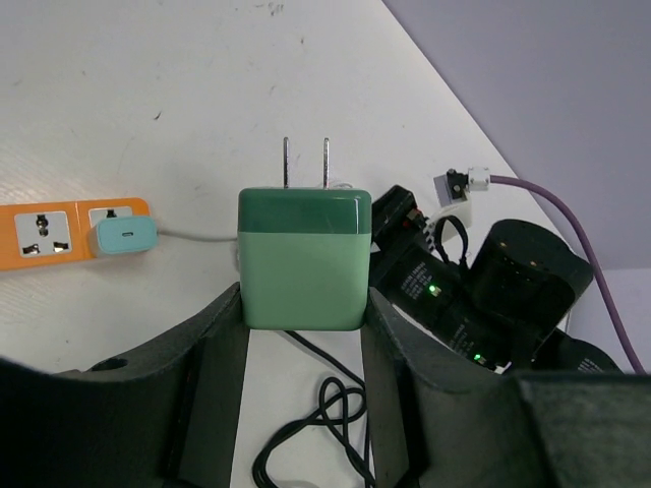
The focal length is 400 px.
[request] Which one is more distant from the lens: the green plug adapter located at (303, 254) or the teal plug located at (122, 236)?
A: the green plug adapter
B: the teal plug
[reply] B
[request] Estimate the camera's range to pixel (484, 121).
A: 28.6 inches
B: 49.2 inches
[reply] A
[request] Find the real distance, not the image one, between pixel (449, 97) and the teal plug located at (122, 236).
A: 14.8 inches
B: 23.1 inches
[reply] B
[request] At what distance from the camera does pixel (449, 97) appear?
A: 26.9 inches
B: 48.2 inches
[reply] A
[request] Estimate the camera's range to the strip located at (46, 232).
A: 6.7 inches
B: 12.2 inches
[reply] B
[request] Check the photo: how much farther is pixel (343, 135) than pixel (93, 147)?
A: 6.9 inches
B: 13.7 inches
C: 27.1 inches
D: 3.5 inches
[reply] A
